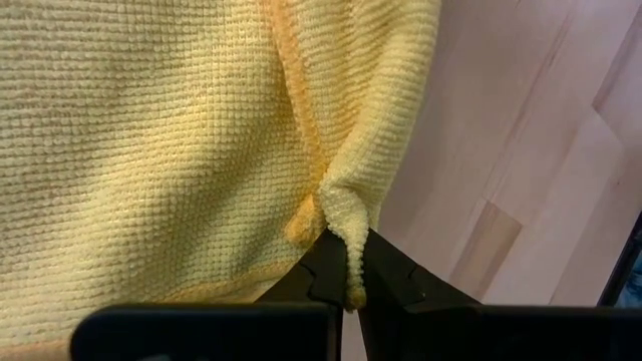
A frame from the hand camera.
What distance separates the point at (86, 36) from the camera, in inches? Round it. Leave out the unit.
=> 3
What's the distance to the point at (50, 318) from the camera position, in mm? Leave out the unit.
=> 76
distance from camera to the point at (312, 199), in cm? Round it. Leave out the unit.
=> 10
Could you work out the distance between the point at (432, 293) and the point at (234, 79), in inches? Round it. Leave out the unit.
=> 3
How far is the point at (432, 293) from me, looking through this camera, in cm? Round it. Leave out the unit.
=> 6
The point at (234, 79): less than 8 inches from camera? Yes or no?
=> Yes
